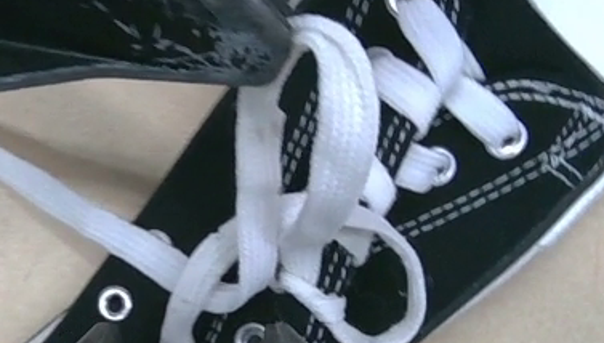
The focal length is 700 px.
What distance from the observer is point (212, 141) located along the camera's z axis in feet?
0.569

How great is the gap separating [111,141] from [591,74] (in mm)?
124

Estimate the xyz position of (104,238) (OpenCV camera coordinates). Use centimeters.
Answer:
(-5.0, 1.6, 17.0)

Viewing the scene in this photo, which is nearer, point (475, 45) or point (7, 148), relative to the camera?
point (475, 45)

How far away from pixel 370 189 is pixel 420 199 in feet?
0.090

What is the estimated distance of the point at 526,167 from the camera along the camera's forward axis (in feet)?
0.573

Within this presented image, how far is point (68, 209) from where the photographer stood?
0.195m

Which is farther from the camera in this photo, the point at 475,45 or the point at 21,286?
the point at 21,286

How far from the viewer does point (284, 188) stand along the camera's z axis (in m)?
0.159

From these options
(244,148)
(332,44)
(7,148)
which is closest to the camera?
(332,44)

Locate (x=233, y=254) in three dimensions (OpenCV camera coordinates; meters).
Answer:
(-0.015, 0.018, 0.151)

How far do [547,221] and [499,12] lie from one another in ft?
0.171

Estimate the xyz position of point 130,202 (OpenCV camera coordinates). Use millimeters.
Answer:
(-51, 9, 201)

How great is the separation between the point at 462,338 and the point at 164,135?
0.105 m

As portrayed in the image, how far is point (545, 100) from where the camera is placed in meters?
0.169

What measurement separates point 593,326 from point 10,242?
172mm

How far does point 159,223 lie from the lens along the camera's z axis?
17.2 cm

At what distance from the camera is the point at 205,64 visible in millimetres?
109

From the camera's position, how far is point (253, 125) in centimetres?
13.1

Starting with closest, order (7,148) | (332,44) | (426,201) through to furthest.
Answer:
1. (332,44)
2. (426,201)
3. (7,148)

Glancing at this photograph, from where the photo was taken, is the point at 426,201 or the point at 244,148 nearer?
the point at 244,148

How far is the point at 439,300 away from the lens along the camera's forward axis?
0.179 meters
